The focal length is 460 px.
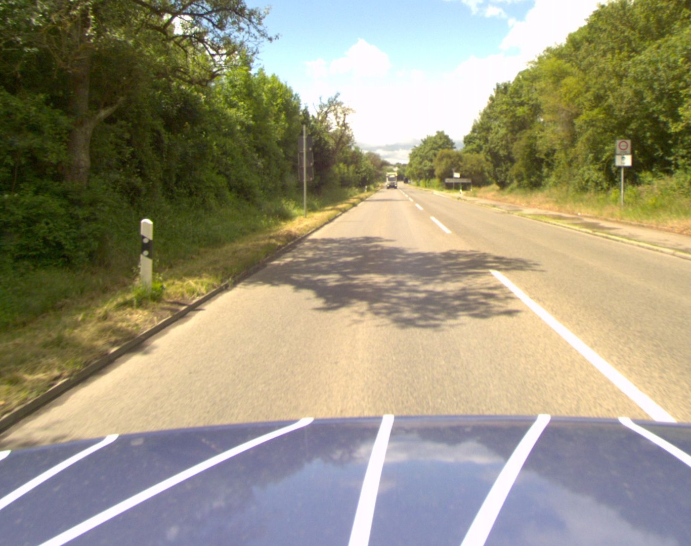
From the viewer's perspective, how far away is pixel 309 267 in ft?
31.5

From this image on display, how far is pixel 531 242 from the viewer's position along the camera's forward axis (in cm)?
1168

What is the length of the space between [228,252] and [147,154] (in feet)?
13.0

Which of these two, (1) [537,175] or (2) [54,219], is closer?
(2) [54,219]

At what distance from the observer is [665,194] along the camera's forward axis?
52.2ft

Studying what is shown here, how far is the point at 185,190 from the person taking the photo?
1588cm

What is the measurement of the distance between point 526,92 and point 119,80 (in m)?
28.3

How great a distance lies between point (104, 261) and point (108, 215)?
0.89 metres

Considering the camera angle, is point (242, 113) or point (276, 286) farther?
point (242, 113)

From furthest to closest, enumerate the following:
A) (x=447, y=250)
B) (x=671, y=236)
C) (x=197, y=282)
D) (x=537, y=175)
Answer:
(x=537, y=175) → (x=671, y=236) → (x=447, y=250) → (x=197, y=282)

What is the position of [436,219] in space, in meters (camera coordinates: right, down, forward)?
(3.71, -2.10, 17.97)

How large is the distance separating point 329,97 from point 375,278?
33.4 metres

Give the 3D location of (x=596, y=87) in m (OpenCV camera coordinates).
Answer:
(10.84, -7.84, 17.73)

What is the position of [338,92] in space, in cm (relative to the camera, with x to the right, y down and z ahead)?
(-51, -1560, 3830)

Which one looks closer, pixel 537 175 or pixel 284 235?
pixel 284 235

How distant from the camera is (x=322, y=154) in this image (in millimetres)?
38340

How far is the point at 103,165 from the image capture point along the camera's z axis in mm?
9490

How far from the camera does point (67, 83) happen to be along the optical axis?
8032mm

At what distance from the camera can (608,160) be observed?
20.4 m

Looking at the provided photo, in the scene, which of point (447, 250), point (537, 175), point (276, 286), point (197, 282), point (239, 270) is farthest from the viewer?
point (537, 175)

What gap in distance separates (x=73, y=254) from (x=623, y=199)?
18785 millimetres

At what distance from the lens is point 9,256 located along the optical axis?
7714mm

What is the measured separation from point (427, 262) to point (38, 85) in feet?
24.4
